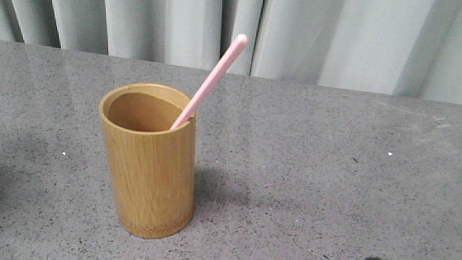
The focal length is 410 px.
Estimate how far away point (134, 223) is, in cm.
39.2
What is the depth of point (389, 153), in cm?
55.0
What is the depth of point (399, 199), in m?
0.48
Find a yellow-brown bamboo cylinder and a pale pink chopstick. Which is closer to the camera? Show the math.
Yellow-brown bamboo cylinder: pixel (149, 162), depth ≈ 33.6 cm
Pale pink chopstick: pixel (208, 79), depth ≈ 30.4 cm
Compare the depths: 30.4 < 33.6
Closer: pale pink chopstick
